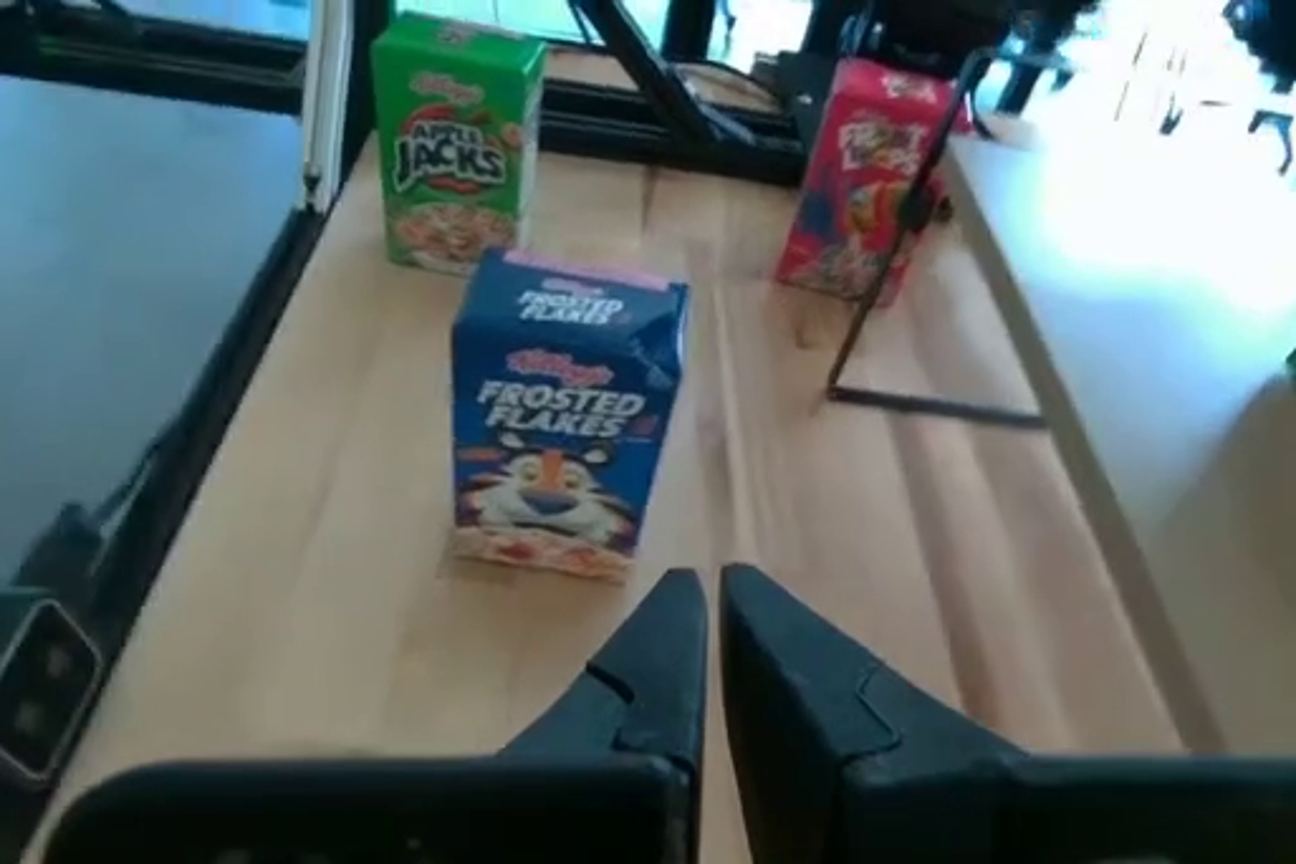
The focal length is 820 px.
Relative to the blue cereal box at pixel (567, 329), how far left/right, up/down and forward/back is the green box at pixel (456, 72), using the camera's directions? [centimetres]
left by 6.3 centimetres, up by 14.0 centimetres, forward by 12.7 centimetres
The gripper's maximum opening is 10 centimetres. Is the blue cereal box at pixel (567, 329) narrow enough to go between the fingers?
yep
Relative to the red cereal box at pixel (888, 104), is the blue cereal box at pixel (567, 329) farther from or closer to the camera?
closer
